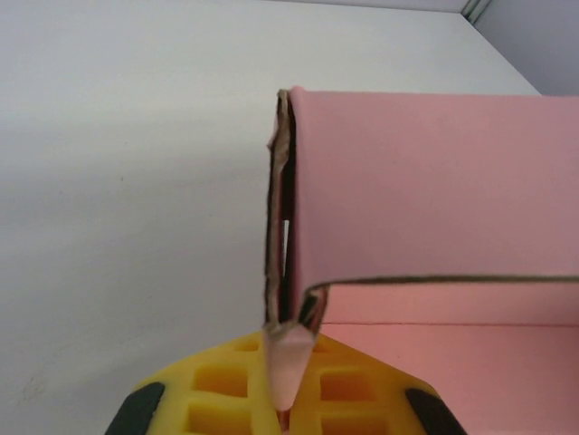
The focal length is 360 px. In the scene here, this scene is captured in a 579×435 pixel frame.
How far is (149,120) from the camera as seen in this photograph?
307mm

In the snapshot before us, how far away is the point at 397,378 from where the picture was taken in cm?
6.6

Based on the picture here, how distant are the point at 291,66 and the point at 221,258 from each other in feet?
0.865

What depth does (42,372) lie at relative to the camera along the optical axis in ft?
0.627

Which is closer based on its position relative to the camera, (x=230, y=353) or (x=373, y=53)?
(x=230, y=353)

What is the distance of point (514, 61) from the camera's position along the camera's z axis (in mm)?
636

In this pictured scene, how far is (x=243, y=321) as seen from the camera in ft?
0.783

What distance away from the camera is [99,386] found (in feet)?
0.641

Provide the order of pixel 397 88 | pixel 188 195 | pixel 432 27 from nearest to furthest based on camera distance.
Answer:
pixel 188 195 → pixel 397 88 → pixel 432 27

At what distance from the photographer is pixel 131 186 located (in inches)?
10.54

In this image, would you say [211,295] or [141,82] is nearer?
[211,295]

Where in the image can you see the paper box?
[425,190]

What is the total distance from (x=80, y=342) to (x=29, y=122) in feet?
0.584

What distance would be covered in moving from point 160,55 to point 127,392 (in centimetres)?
30.9

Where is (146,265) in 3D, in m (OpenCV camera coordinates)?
(-0.095, 0.032, 0.239)

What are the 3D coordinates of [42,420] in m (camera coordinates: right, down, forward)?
(-0.126, 0.104, 0.180)

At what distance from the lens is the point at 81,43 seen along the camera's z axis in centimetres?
33.2

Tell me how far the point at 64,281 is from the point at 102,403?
0.077m
